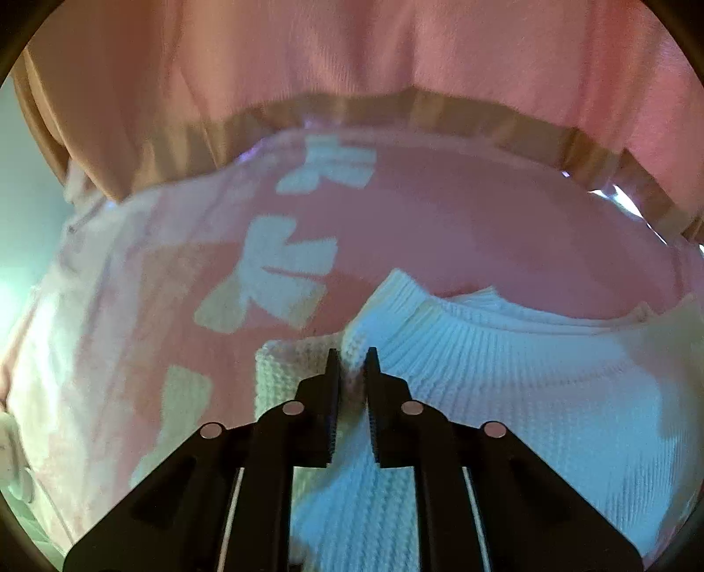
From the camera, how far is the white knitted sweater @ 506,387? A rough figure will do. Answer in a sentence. It's roughly 13 cm from the lens.
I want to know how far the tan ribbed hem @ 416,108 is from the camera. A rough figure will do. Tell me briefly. 24 cm from the camera.
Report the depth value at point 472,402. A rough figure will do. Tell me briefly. 13 cm from the camera.
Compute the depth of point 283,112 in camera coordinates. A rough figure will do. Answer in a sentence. That's 24 cm.
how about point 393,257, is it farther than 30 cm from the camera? no
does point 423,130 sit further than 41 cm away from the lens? no
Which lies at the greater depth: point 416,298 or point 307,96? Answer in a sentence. Point 307,96, it's more distant.
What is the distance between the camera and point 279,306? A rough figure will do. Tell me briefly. Somewhere near 18 cm.
